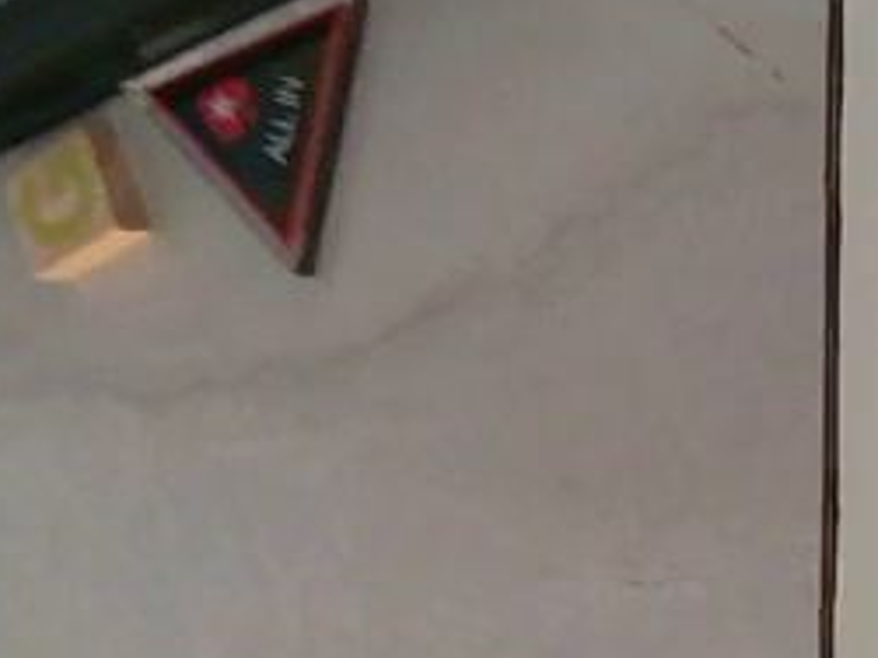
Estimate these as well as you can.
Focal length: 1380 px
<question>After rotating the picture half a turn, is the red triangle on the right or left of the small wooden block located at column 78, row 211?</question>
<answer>left</answer>
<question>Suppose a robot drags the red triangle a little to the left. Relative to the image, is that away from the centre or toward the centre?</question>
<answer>away from the centre</answer>
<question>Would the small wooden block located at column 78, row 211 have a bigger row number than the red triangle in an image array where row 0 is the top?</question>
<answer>yes</answer>
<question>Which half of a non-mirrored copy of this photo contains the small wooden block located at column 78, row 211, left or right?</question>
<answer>left</answer>
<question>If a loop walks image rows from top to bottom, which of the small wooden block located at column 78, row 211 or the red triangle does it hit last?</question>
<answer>the small wooden block</answer>
